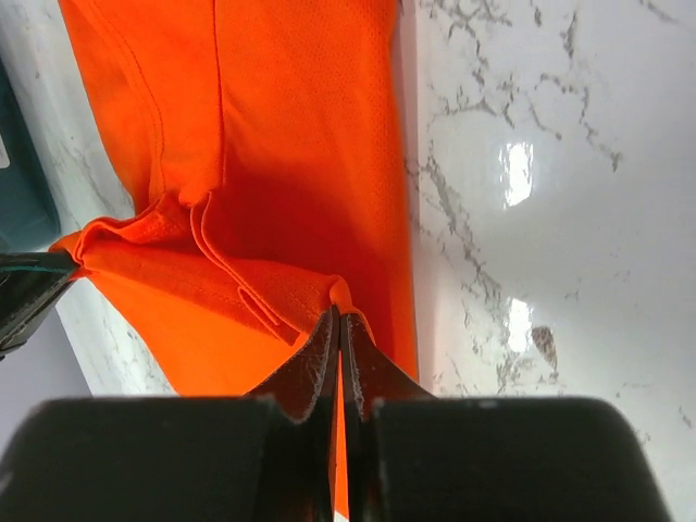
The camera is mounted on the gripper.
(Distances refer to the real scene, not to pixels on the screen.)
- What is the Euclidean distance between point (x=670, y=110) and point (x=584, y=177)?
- 24 millimetres
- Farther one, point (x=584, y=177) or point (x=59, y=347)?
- point (x=59, y=347)
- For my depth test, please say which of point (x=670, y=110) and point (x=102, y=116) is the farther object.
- point (x=102, y=116)
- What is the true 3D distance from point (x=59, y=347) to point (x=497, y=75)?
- 785 millimetres
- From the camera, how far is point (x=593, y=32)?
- 104 millimetres
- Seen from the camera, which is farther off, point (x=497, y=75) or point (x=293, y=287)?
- point (x=293, y=287)
